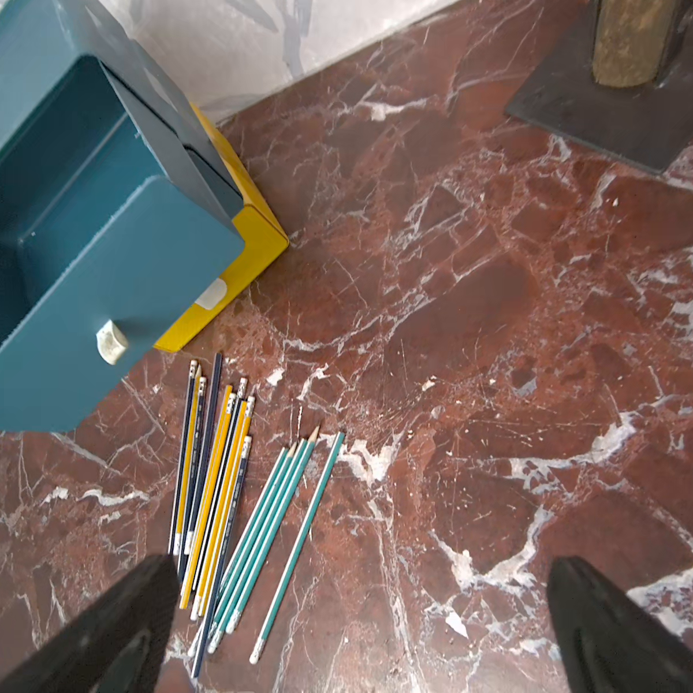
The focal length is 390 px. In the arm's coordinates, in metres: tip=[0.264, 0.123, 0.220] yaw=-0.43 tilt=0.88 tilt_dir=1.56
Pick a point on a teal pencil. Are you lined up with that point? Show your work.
Teal pencil: at (287, 573)
Spot straight below the gripper: (495, 517)
Error right in the image ≈ -0.171 m
Error up in the image ≈ -0.047 m
Image right, in the arm's axes = (cos(yaw), sin(yaw)) = (cos(-0.43), sin(-0.43)) = (0.909, -0.417)
Image up, in the arm's axes = (-sin(yaw), cos(yaw)) = (0.417, 0.909)
Move = error right × image right + error up × image up = -0.171 × (0.909, -0.417) + (-0.047) × (0.417, 0.909) = (-0.175, 0.029) m
Target = tip + move = (0.264, 0.123) + (-0.175, 0.029) = (0.089, 0.152) m
Length of the move = √((-0.175)² + 0.029²) = 0.177 m
Lined up (within 0.02 m)? 0.177 ≥ 0.02, so no
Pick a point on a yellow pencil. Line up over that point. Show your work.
Yellow pencil: at (229, 398)
Spot straight below the gripper: (495, 517)
Error right in the image ≈ -0.255 m
Error up in the image ≈ 0.100 m
Image right, in the arm's axes = (cos(yaw), sin(yaw)) = (cos(-0.43), sin(-0.43)) = (0.909, -0.417)
Image up, in the arm's axes = (-sin(yaw), cos(yaw)) = (0.417, 0.909)
Move = error right × image right + error up × image up = -0.255 × (0.909, -0.417) + 0.100 × (0.417, 0.909) = (-0.190, 0.197) m
Target = tip + move = (0.264, 0.123) + (-0.190, 0.197) = (0.074, 0.320) m
Length of the move = √((-0.190)² + 0.197²) = 0.274 m
Already lined up (within 0.02 m)? 0.274 ≥ 0.02, so no
